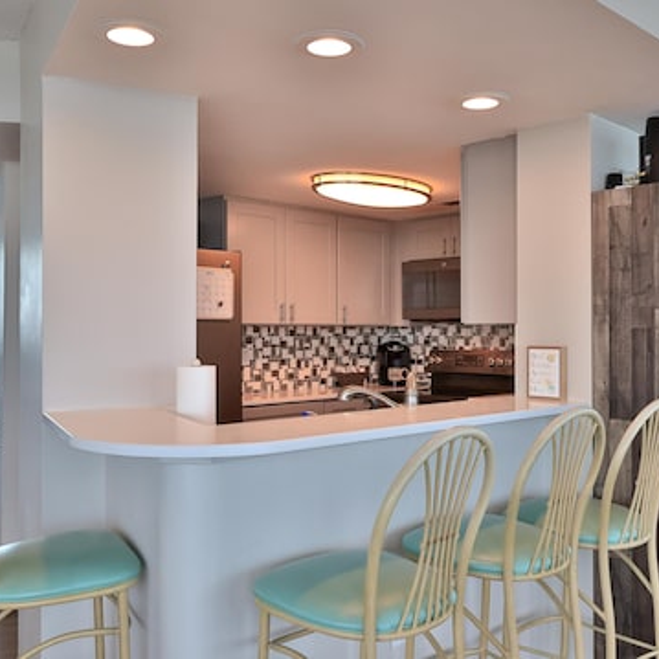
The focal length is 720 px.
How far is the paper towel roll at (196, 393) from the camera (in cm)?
215.2
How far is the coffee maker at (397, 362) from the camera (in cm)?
559.8
